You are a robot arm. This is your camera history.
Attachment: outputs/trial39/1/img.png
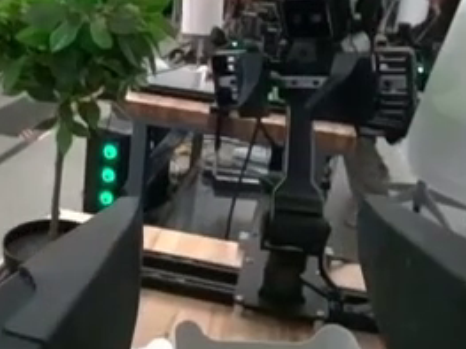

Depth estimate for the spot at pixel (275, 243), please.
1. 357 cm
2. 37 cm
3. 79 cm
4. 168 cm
3.
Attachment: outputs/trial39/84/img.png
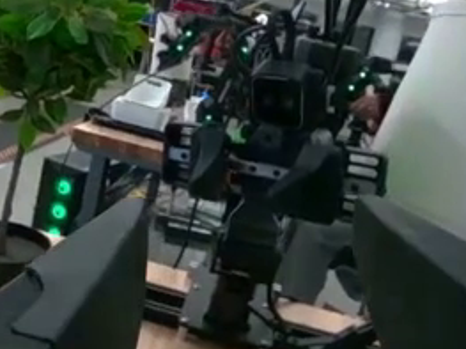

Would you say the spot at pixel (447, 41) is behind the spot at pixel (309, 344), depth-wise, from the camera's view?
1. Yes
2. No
2.
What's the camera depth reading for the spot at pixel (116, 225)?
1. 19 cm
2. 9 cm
2.
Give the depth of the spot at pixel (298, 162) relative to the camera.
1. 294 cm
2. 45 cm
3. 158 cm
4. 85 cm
2.
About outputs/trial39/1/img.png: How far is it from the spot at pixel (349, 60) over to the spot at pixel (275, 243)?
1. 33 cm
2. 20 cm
1.
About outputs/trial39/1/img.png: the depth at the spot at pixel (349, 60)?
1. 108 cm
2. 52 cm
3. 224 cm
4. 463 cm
2.
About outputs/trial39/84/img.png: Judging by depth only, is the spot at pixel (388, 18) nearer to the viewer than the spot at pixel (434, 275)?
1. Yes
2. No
2.
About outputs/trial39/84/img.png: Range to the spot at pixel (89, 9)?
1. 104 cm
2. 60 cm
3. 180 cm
2.
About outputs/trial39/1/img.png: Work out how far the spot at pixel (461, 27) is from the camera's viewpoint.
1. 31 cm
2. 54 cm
2.
